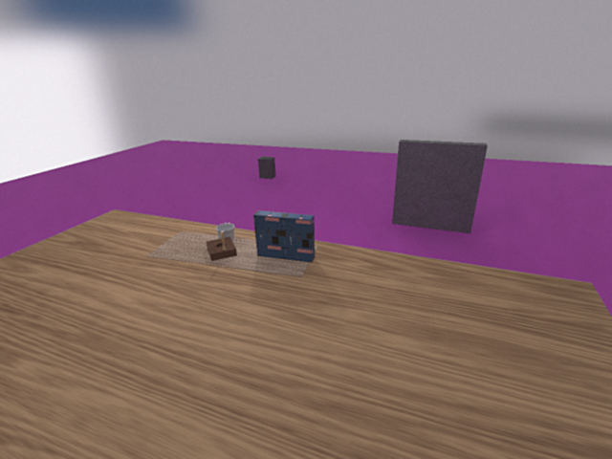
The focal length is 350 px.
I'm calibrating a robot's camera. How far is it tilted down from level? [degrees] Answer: 25
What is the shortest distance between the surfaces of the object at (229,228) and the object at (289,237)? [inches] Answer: 5.4
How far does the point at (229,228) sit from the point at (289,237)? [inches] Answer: 12.1
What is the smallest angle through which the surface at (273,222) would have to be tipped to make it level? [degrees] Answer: 90
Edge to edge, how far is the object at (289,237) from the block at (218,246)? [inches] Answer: 2.7
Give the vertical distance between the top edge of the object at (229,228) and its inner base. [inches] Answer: 1.9
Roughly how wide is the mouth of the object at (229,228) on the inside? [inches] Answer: 2.4
